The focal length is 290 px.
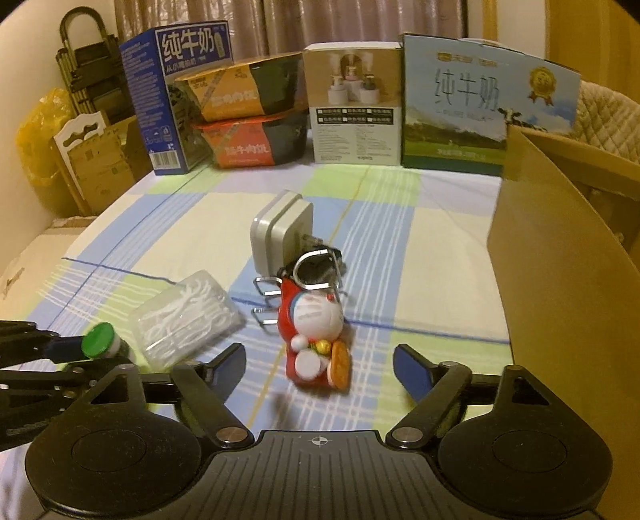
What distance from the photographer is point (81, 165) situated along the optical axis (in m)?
0.93

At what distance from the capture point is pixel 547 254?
140mm

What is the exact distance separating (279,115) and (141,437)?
1.399 ft

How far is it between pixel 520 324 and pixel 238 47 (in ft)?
5.18

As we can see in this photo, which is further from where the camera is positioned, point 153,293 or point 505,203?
point 153,293

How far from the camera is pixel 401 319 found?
0.23 meters

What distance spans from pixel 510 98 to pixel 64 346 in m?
0.55

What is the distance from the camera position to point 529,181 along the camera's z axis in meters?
0.16

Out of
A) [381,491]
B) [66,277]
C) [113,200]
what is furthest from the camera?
[113,200]

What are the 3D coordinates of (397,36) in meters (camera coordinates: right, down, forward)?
(0.331, -1.003, 0.922)

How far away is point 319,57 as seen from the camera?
324 millimetres

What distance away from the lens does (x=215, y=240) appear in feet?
1.07

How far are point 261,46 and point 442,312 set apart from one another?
1.43m

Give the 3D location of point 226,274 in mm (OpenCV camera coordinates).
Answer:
(-88, -3, 282)

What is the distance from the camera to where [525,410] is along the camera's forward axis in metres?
0.06

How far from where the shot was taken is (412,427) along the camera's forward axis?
60 millimetres

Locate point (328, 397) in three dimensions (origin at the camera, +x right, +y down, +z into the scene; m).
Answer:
(0.007, 0.079, 0.186)

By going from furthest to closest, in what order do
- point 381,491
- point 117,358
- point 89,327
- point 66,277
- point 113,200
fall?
point 113,200 → point 66,277 → point 89,327 → point 117,358 → point 381,491

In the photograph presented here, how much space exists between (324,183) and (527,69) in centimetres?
33.9

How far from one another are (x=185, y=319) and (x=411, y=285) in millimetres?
188

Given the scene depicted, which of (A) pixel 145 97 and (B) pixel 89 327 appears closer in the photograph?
(B) pixel 89 327

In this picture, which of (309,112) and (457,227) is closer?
(457,227)

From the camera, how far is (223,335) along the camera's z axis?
0.23 m
